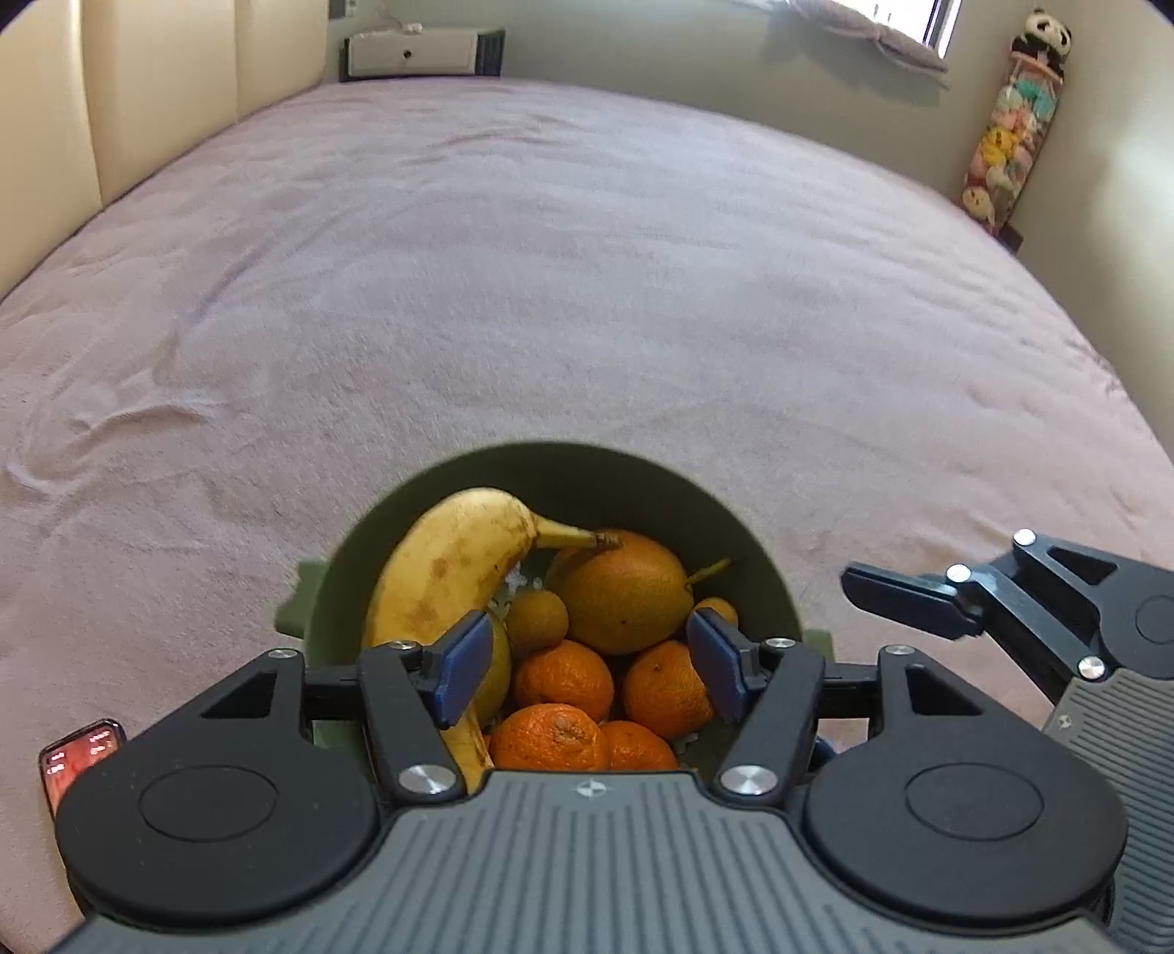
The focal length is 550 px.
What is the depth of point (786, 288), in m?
0.55
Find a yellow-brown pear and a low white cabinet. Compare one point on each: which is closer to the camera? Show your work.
Yellow-brown pear: pixel (624, 588), depth ≈ 23.4 cm
Low white cabinet: pixel (410, 56), depth ≈ 129.9 cm
Compare the depths: 23.4 < 129.9
Closer: yellow-brown pear
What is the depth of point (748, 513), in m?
0.34
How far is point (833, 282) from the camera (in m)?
0.59
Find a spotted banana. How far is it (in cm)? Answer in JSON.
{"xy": [441, 572], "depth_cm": 18.1}
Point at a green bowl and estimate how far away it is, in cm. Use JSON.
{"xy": [580, 470], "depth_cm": 25.6}
